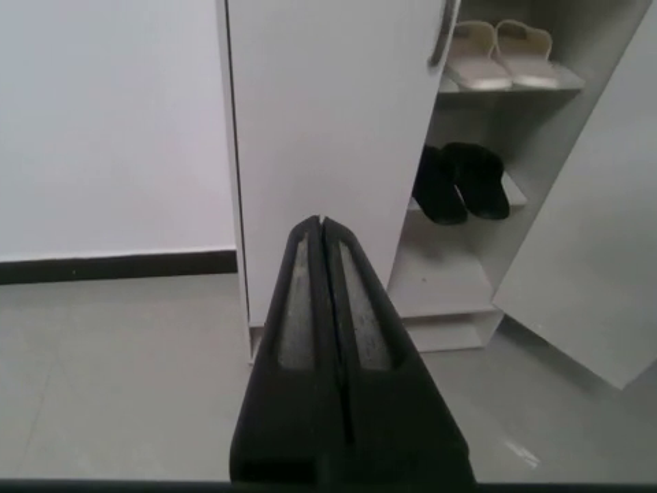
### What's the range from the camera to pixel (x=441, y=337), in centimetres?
Approx. 86.2cm.

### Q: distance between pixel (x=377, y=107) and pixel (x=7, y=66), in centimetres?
Approx. 53.7cm.

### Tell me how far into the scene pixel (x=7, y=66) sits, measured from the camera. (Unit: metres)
Approx. 0.601m.

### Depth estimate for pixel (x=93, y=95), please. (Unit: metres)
Approx. 0.653m.

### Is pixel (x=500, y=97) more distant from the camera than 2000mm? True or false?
False.

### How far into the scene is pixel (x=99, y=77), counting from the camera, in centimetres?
Approx. 63.6cm.

